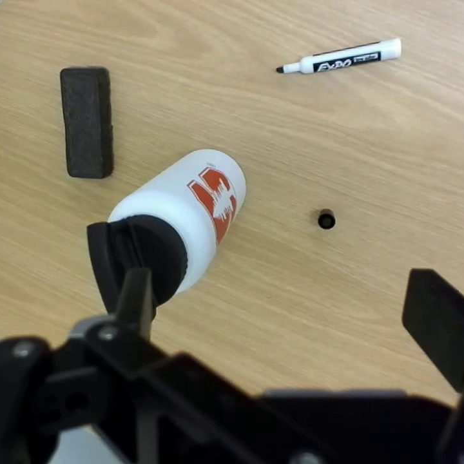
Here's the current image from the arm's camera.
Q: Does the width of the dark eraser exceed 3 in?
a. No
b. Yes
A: a
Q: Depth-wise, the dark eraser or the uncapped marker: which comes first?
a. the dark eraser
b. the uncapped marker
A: b
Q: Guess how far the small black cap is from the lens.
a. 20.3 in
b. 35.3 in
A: a
